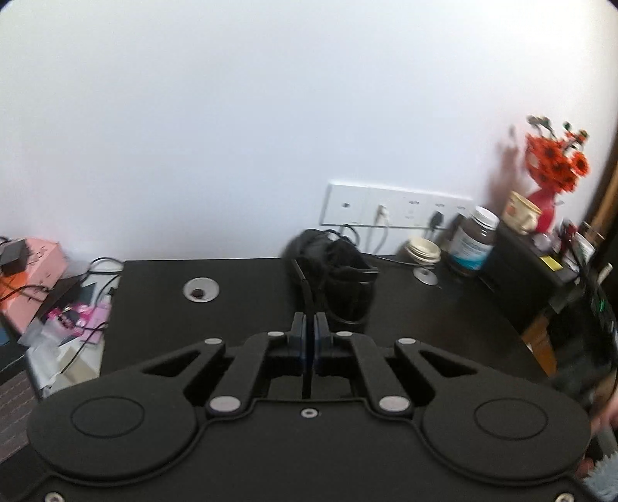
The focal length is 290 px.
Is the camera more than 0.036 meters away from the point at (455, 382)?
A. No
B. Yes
B
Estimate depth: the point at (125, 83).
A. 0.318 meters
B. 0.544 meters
A
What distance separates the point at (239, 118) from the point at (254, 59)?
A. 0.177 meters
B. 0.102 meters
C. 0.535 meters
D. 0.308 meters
B
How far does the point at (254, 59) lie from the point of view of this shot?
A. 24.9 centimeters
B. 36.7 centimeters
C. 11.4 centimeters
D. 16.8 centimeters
B
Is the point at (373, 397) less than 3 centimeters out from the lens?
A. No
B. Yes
A
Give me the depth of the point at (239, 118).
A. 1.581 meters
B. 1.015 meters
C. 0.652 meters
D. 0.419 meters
D
